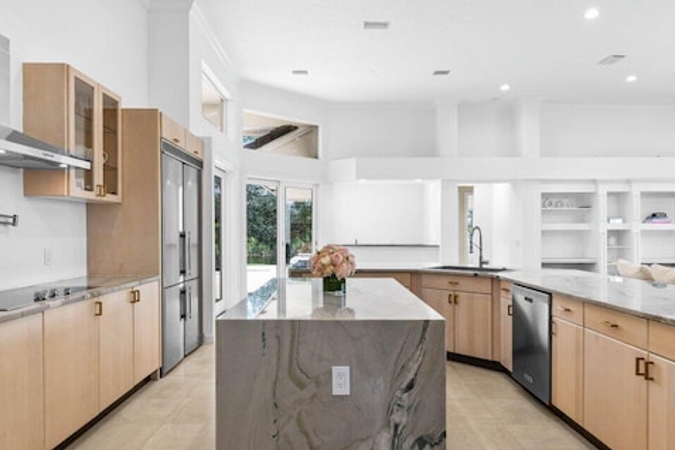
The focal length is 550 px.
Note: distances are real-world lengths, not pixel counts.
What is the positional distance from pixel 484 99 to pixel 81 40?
6210mm

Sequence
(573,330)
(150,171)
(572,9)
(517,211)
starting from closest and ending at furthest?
1. (573,330)
2. (150,171)
3. (572,9)
4. (517,211)

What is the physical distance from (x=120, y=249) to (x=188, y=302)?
3.24 feet

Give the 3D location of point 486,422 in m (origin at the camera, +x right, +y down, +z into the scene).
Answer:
(0.96, 1.28, 3.57)

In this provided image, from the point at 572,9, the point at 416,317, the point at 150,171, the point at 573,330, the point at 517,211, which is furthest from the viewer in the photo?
the point at 517,211

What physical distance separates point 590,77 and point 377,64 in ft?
9.53

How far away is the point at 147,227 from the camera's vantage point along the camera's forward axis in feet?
14.3

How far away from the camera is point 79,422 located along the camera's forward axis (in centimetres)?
301

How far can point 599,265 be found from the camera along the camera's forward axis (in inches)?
335

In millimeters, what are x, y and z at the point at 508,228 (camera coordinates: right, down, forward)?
(2619, 61, 8617)

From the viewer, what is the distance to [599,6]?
17.4 ft

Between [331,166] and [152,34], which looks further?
[331,166]

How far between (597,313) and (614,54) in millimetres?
4651

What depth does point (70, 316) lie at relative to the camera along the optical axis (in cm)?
289

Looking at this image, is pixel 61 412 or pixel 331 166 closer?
pixel 61 412

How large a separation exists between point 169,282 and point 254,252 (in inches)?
130

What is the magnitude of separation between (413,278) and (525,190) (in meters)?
3.50

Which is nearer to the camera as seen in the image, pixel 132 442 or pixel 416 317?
pixel 416 317

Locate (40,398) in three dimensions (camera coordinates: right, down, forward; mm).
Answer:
(-1425, 831, 2572)

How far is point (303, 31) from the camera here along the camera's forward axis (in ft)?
19.3

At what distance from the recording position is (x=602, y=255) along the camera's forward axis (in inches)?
333

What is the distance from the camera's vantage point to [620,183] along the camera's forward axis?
859cm

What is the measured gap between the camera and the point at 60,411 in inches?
109
